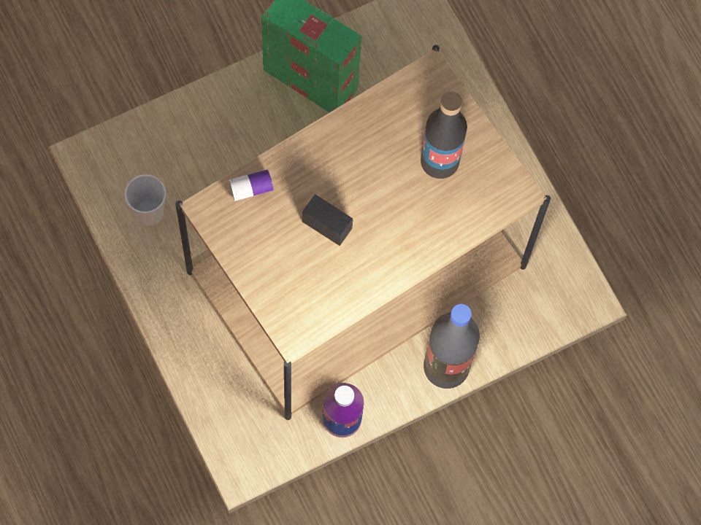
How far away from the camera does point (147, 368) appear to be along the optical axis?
3870mm

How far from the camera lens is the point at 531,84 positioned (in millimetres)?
4084

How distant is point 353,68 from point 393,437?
887mm

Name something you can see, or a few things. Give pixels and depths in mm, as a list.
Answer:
- cup (146,198): 3303 mm
- battery (250,184): 2939 mm

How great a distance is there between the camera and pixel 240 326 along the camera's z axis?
127.15 inches

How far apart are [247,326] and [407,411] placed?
0.297 meters

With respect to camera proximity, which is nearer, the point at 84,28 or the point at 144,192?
the point at 144,192

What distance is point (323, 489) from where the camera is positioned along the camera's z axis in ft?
12.480

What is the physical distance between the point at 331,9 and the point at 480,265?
1.039 meters

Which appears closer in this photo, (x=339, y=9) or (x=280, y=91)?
(x=280, y=91)

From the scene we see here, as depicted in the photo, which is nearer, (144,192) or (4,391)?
(144,192)

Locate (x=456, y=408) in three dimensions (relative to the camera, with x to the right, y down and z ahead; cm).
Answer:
(20.9, 28.8, 386.2)

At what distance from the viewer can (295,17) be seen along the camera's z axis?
3.185m

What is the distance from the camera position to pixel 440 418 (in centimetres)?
385.5

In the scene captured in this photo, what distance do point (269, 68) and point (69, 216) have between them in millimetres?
773

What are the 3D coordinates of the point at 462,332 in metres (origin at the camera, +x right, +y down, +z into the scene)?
(0.171, 0.107, 2.996)

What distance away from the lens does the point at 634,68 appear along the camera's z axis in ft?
13.458

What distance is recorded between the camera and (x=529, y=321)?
3.264 metres
